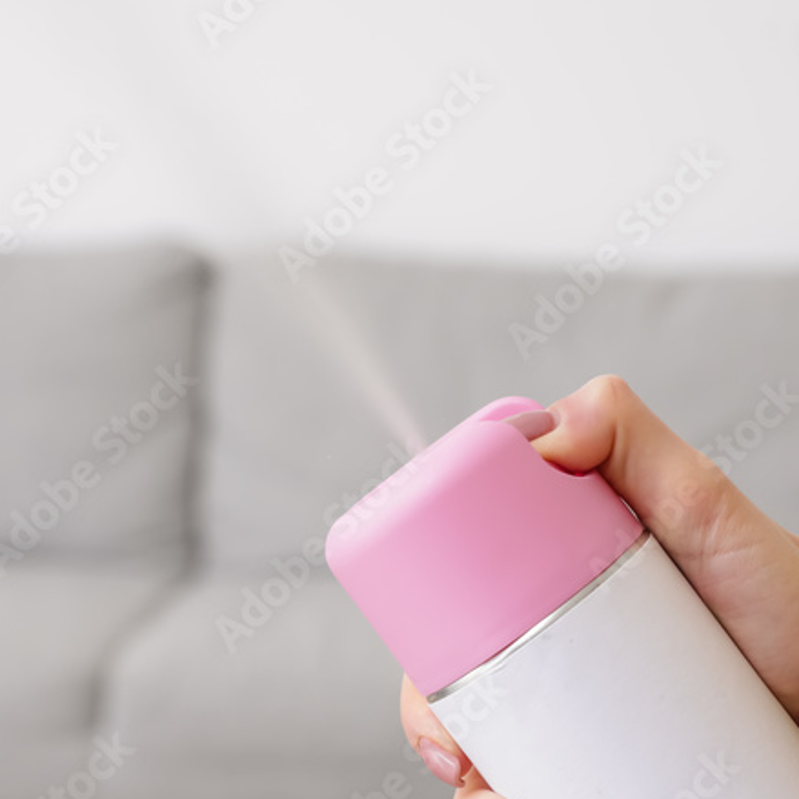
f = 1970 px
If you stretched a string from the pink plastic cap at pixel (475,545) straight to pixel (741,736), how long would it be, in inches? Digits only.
3
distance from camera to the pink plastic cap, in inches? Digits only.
18
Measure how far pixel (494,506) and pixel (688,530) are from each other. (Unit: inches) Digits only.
3
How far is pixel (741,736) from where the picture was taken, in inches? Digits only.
18
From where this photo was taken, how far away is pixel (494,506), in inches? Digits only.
18
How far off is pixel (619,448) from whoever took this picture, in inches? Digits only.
20
